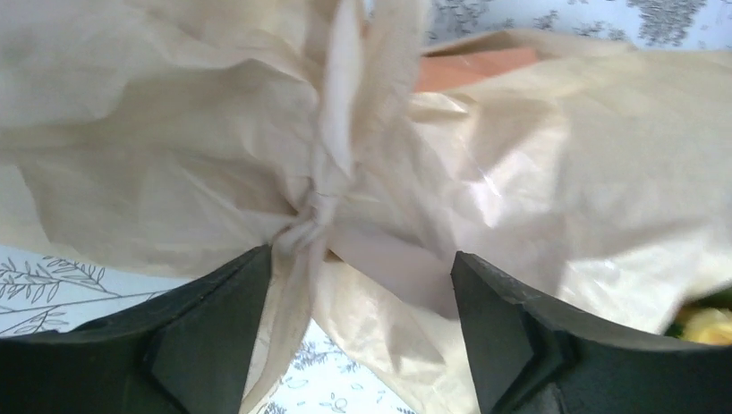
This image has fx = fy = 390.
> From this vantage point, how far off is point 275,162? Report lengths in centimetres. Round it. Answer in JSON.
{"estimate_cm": 15}
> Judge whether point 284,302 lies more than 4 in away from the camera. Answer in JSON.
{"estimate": true}
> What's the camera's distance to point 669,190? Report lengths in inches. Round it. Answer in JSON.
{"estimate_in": 5}
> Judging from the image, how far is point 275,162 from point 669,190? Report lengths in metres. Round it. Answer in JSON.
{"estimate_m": 0.15}
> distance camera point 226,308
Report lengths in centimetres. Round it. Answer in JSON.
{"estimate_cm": 10}
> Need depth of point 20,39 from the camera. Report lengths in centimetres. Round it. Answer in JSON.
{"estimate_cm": 13}
